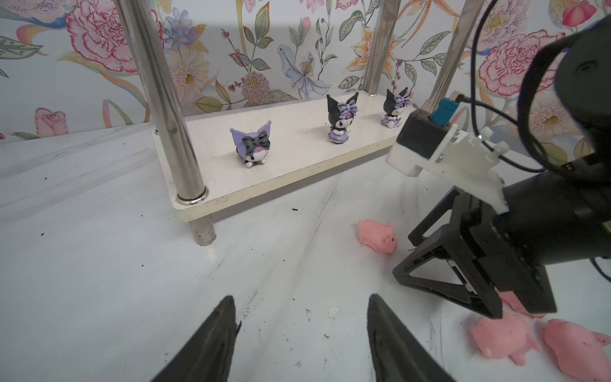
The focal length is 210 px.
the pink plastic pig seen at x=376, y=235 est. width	41 millimeters
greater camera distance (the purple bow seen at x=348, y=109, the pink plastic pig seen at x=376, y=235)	the purple bow
